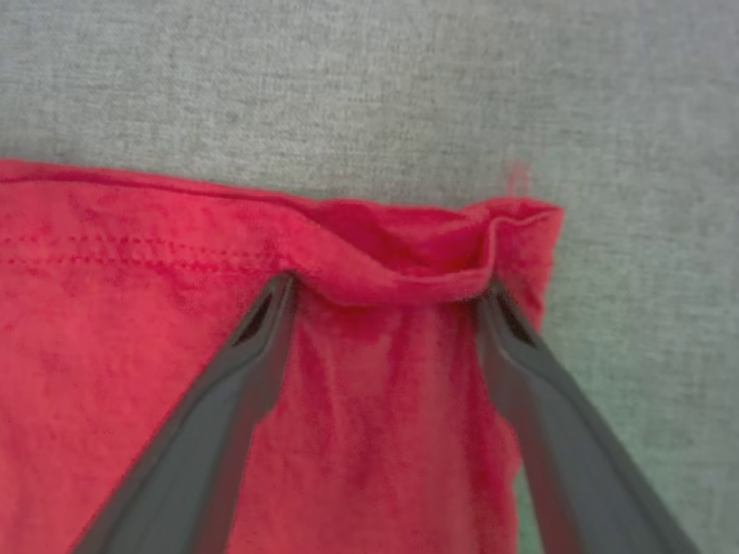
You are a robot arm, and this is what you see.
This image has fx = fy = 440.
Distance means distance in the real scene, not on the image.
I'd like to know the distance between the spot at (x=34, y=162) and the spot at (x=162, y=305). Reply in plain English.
From the spot at (x=34, y=162) to the spot at (x=162, y=305) it is 5.5 centimeters.
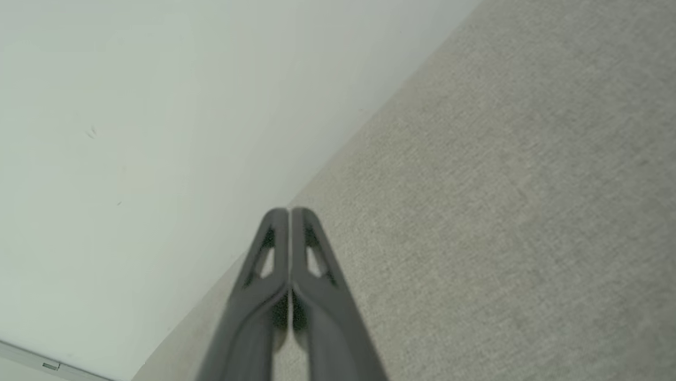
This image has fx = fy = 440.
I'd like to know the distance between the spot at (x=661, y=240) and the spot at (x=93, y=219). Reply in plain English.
From the spot at (x=661, y=240) to the spot at (x=93, y=219) it is 75.8 centimeters.
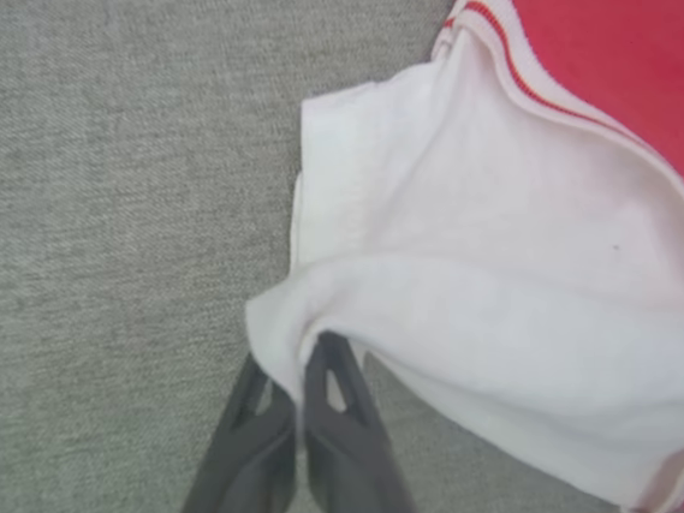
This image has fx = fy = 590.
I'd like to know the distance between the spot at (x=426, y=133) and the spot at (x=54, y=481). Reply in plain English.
From the spot at (x=426, y=133) to the spot at (x=54, y=481) it is 12.1 centimeters.
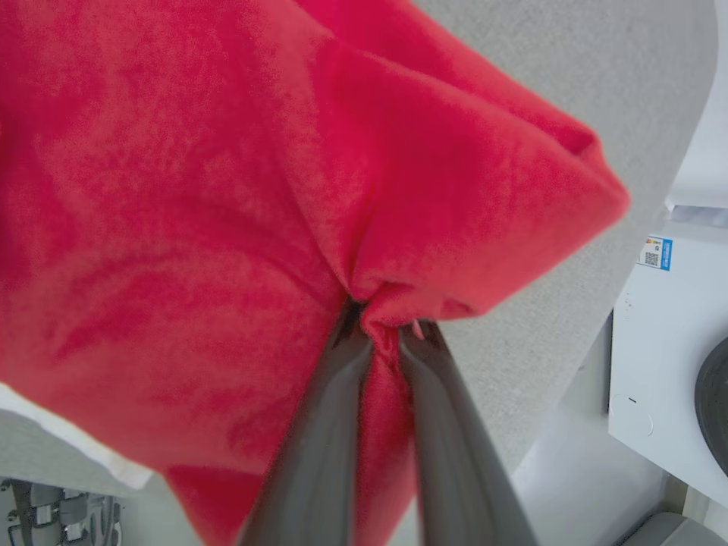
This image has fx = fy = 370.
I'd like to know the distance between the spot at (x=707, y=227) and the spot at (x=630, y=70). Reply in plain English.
From the spot at (x=707, y=227) to the spot at (x=630, y=70) it is 76.2 centimeters.
